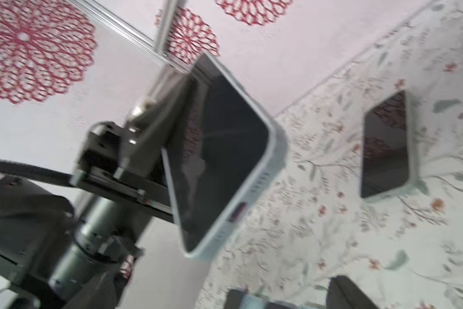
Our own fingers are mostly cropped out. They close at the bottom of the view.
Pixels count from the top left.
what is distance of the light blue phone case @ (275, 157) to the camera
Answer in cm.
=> 11.3 cm
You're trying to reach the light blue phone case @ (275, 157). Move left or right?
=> right
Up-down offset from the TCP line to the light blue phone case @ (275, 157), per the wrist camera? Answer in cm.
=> 2.8 cm up
